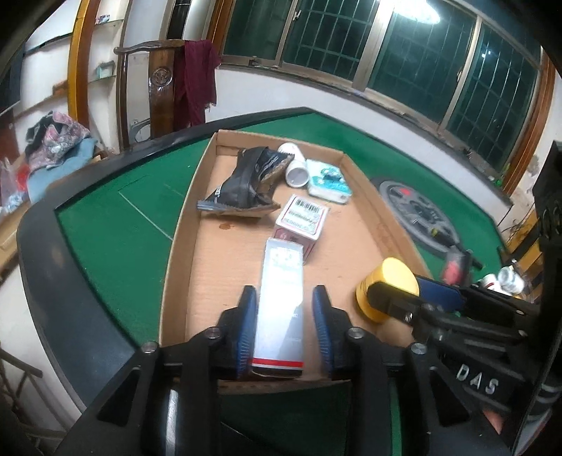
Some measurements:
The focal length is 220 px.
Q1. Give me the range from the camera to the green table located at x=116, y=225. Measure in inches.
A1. 6.3 inches

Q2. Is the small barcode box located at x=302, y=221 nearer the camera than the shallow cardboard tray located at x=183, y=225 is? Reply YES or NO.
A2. NO

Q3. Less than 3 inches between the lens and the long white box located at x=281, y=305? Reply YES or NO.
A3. NO

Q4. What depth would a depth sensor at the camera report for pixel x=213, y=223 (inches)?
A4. 7.5 inches

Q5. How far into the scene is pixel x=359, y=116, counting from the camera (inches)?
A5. 45.1 inches

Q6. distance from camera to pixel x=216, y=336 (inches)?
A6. 2.9 inches

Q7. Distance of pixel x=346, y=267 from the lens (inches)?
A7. 7.5 inches

